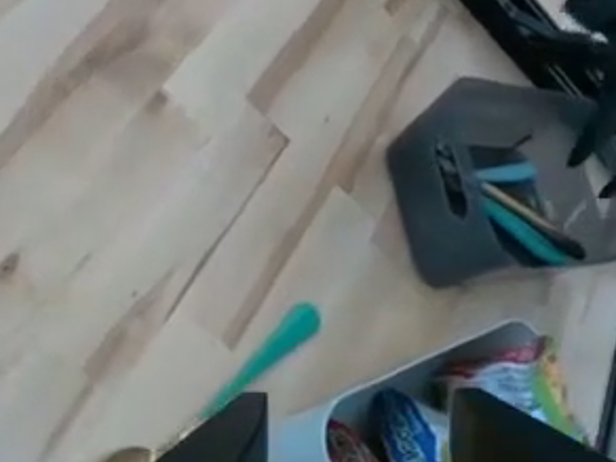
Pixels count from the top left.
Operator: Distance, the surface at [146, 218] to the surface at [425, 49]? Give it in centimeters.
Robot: 32.4 centimeters
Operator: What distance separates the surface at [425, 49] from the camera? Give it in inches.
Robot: 24.1 inches
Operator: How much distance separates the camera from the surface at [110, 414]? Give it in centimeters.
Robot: 34.8 centimeters
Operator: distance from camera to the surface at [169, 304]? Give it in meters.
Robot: 0.389 meters
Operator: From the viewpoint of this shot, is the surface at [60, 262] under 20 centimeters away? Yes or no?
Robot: no
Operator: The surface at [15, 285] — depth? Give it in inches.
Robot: 13.6 inches
